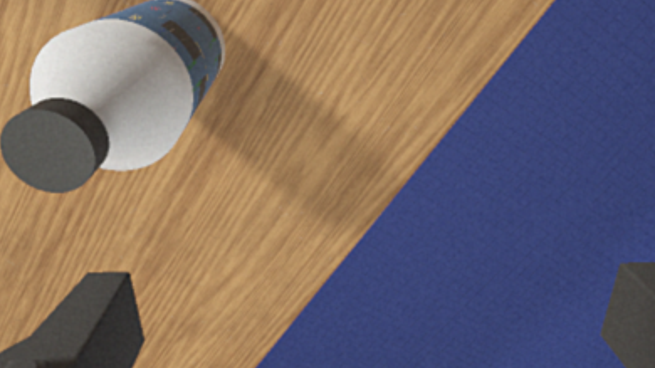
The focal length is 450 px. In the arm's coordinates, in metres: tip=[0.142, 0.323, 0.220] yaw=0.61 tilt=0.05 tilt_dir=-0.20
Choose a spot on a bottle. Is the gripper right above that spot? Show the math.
Bottle: at (113, 93)
Going straight down, the gripper lands at: (320, 57)
Gap right in the picture ≈ -0.082 m
Gap up in the picture ≈ 0.023 m, ignoring height (the point only appears below the landing spot because of the viewpoint)
Picture right, in the arm's axes = (cos(yaw), sin(yaw)) = (cos(0.61), sin(0.61)) = (0.820, 0.573)
Picture up, in the arm's axes = (-sin(yaw), cos(yaw)) = (-0.573, 0.820)
Move = gap right * picture right + gap up * picture up = -0.082 * (0.820, 0.573) + 0.023 * (-0.573, 0.820) = (-0.080, -0.028) m
New position = tip + move = (0.142, 0.323) + (-0.080, -0.028) = (0.062, 0.295) m
Length of the move = sqrt((-0.080)^2 + (-0.028)^2) = 0.085 m
Lined up (within 0.02 m)? 0.085 >= 0.02, so no
